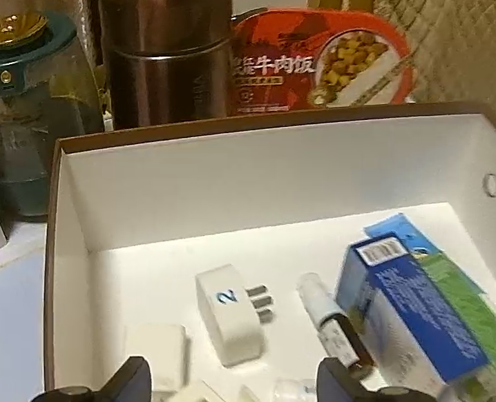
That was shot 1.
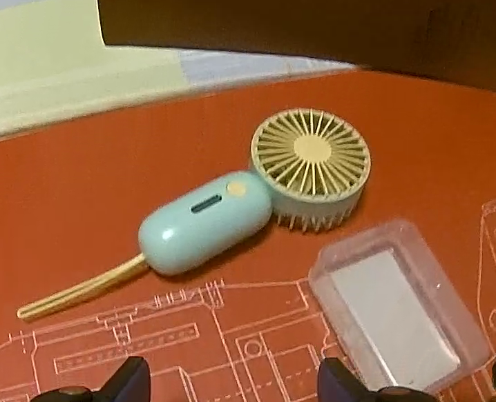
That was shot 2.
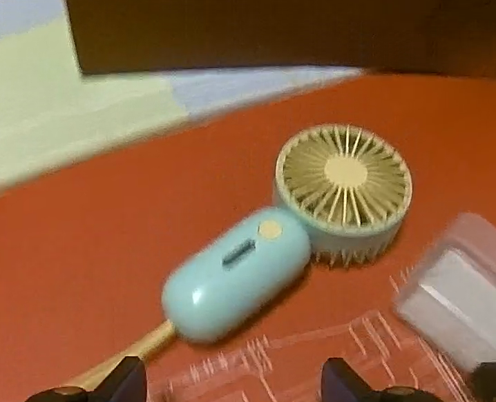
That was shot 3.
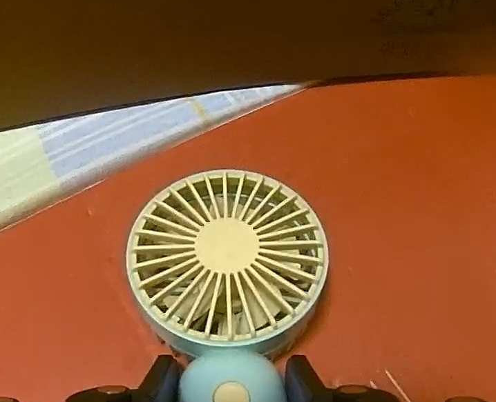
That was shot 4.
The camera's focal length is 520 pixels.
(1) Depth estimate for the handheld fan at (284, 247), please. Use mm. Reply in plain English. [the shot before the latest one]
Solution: The handheld fan at (284, 247) lies at roughly 209 millimetres from the camera.
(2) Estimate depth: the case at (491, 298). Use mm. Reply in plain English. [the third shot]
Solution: The case at (491, 298) sits 208 millimetres from the camera.
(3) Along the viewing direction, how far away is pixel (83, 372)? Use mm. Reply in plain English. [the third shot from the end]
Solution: The camera's distance to pixel (83, 372) comes out to 218 millimetres.
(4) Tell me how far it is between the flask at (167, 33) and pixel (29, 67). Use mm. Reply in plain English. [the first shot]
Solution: Measured point to point, the flask at (167, 33) and pixel (29, 67) are 106 millimetres apart.
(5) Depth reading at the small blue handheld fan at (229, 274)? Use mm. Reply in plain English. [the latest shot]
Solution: The depth of the small blue handheld fan at (229, 274) is 150 millimetres.
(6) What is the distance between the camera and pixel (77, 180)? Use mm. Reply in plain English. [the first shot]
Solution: In camera coordinates, pixel (77, 180) has a depth of 357 millimetres.
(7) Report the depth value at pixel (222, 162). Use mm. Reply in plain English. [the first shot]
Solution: Pixel (222, 162) has a depth from the camera of 378 millimetres.
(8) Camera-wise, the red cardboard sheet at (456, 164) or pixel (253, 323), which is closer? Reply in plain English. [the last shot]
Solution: Measured from the camera, the closer of the red cardboard sheet at (456, 164) and pixel (253, 323) is pixel (253, 323).
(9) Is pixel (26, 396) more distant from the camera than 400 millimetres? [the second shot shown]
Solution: nope
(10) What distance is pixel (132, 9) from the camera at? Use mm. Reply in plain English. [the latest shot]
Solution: Pixel (132, 9) lies at roughly 191 millimetres from the camera.
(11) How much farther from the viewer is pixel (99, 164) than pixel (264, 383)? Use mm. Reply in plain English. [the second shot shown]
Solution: Relative to pixel (264, 383), pixel (99, 164) is further back by 61 millimetres.
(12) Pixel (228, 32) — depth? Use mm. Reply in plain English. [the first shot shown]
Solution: The camera's distance to pixel (228, 32) comes out to 412 millimetres.
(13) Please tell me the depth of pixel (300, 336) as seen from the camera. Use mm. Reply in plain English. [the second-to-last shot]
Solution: The z-distance from the camera to pixel (300, 336) is 215 millimetres.
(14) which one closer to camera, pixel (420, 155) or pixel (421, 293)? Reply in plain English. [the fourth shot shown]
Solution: Pixel (420, 155) and pixel (421, 293) differ in depth, and the closer of them is pixel (421, 293).
